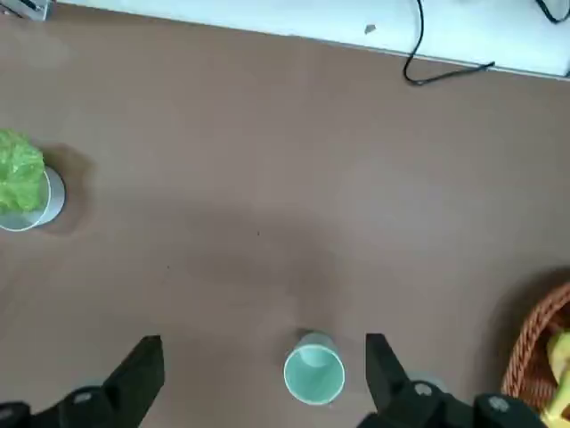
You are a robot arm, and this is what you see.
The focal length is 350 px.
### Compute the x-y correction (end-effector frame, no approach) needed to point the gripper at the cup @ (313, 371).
Right by 48 millimetres, down by 217 millimetres.

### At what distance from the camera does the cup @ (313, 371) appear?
About 511 millimetres.

